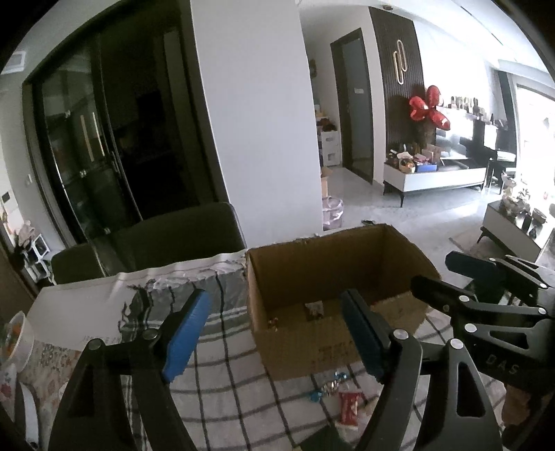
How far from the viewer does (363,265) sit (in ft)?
1.134

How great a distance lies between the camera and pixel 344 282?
362 mm

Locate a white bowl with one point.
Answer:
(21, 341)

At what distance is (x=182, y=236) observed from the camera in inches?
22.73

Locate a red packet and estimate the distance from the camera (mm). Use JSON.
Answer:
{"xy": [348, 406], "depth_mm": 203}

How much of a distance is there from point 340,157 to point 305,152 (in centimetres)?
235.9

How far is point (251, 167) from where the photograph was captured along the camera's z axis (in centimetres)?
118.7

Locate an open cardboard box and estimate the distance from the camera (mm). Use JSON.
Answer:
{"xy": [295, 343], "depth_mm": 201}

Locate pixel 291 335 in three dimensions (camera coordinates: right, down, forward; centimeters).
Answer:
(1.6, 9.8, 19.3)

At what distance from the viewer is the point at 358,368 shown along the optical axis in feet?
0.860

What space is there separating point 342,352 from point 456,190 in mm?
3219

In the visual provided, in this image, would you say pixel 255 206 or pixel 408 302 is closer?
pixel 408 302

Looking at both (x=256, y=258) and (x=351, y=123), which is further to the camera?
(x=351, y=123)

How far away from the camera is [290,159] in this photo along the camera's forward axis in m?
1.203

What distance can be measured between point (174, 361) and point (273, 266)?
0.256 meters

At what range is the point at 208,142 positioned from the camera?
3.472ft

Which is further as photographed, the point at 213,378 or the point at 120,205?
the point at 120,205

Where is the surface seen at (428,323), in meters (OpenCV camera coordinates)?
(0.275, 0.156, 0.287)

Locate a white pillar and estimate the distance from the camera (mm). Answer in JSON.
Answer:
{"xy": [256, 121], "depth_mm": 1048}

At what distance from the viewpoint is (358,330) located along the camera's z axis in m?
0.090

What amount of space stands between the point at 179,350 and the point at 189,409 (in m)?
0.283
